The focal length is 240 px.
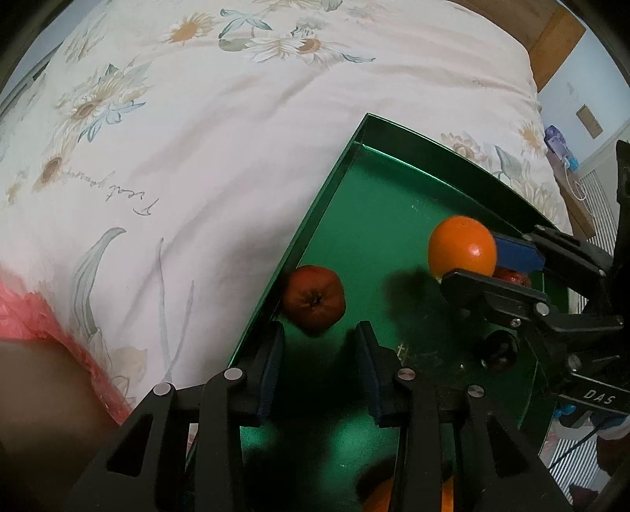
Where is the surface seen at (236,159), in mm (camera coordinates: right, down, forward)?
(-52, -70, 143)

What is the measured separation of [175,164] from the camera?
13.4cm

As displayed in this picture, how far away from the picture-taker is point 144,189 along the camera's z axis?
0.12 metres

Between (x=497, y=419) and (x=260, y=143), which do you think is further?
(x=260, y=143)

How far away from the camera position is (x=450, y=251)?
0.10 meters

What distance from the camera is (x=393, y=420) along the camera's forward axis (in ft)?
0.22

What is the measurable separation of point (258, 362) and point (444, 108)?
30.0 centimetres

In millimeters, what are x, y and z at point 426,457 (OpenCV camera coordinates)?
(28, 50, 43)

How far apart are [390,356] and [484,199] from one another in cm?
16.9

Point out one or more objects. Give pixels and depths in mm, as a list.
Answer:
- red fruit (314, 301): 106 mm

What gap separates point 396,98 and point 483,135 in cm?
11.1

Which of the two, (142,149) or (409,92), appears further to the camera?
(409,92)

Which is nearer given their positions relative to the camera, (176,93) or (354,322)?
(354,322)

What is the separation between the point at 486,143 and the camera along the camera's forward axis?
0.634 feet

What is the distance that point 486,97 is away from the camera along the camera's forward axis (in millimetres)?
228

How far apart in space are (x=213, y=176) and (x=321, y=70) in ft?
0.56

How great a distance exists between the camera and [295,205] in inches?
5.53

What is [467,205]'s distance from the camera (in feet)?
0.56
